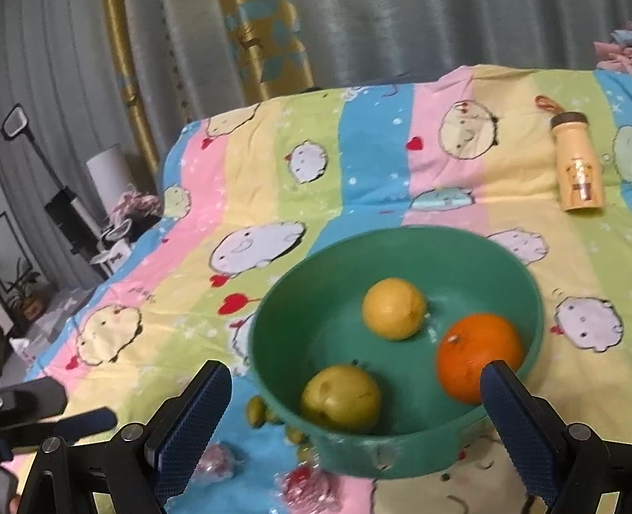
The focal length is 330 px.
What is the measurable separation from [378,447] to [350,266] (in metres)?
0.19

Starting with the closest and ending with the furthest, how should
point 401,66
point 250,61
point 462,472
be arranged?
point 462,472 < point 401,66 < point 250,61

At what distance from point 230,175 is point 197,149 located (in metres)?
0.12

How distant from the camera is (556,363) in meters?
0.20

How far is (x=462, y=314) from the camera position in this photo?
10.61 inches

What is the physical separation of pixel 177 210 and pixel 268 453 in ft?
2.02

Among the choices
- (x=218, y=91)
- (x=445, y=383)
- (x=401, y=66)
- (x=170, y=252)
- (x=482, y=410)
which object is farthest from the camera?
(x=218, y=91)

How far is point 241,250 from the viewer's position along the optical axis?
0.52 m

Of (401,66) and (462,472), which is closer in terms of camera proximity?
(462,472)

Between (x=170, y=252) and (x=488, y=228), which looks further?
(x=170, y=252)

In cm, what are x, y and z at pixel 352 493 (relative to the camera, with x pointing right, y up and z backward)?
(1.9, -15.5, -17.4)

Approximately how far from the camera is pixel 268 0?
30.69 inches

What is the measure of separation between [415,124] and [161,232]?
21.70 inches

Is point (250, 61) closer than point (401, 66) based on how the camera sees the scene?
No

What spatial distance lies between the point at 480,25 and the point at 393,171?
0.63 meters

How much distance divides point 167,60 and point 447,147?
3.372 feet

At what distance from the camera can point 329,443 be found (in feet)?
0.47

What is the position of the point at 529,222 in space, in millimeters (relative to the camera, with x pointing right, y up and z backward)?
(277, 49, -364)

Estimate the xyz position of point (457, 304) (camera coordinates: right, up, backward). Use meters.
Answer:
(0.128, -0.043, -0.277)

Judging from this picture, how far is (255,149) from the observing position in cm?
60.3

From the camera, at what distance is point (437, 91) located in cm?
46.0

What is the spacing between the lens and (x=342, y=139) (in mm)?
529

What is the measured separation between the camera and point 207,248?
0.57 m
